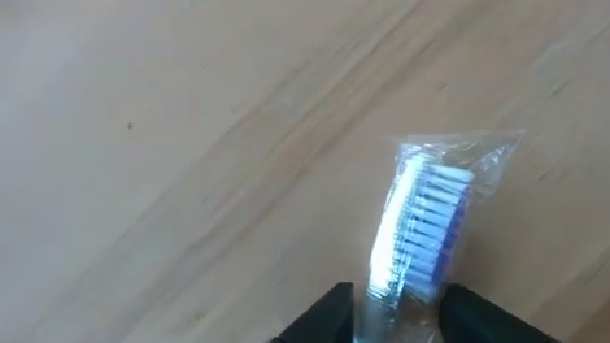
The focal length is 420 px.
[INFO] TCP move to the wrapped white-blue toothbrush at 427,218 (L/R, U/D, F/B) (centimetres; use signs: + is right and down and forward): (+0.4, -2.8, -1.3)
